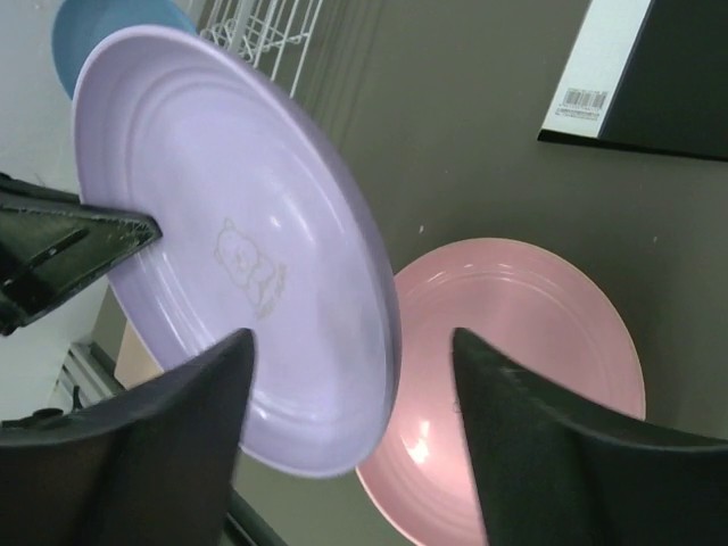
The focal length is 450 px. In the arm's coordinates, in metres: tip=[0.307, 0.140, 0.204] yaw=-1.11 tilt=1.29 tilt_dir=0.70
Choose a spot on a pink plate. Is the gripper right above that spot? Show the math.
Pink plate: at (509, 290)
Spot straight below the gripper: (363, 339)
Gap right in the image ≈ -0.002 m
Gap up in the image ≈ 0.058 m
Image right, in the arm's axes = (cos(yaw), sin(yaw)) = (cos(-1.11), sin(-1.11)) = (0.445, -0.896)
Image up, in the arm's axes = (-sin(yaw), cos(yaw)) = (0.896, 0.445)
Move = gap right · image right + gap up · image up = -0.002 · (0.445, -0.896) + 0.058 · (0.896, 0.445) = (0.051, 0.028) m
New position = tip + move = (0.307, 0.140) + (0.051, 0.028) = (0.358, 0.168) m
Distance to move = √(0.051² + 0.028²) = 0.058 m
Lined up (within 0.02 m)? 0.058 ≥ 0.02, so no
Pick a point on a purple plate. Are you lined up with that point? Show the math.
Purple plate: at (190, 141)
Spot straight below the gripper: (363, 339)
Gap right in the image ≈ -0.068 m
Gap up in the image ≈ 0.088 m
Image right, in the arm's axes = (cos(yaw), sin(yaw)) = (cos(-1.11), sin(-1.11)) = (0.445, -0.896)
Image up, in the arm's axes = (-sin(yaw), cos(yaw)) = (0.896, 0.445)
Move = gap right · image right + gap up · image up = -0.068 · (0.445, -0.896) + 0.088 · (0.896, 0.445) = (0.049, 0.100) m
New position = tip + move = (0.307, 0.140) + (0.049, 0.100) = (0.356, 0.240) m
Distance to move = √(0.049² + 0.100²) = 0.111 m
Lined up (within 0.02 m)? 0.111 ≥ 0.02, so no
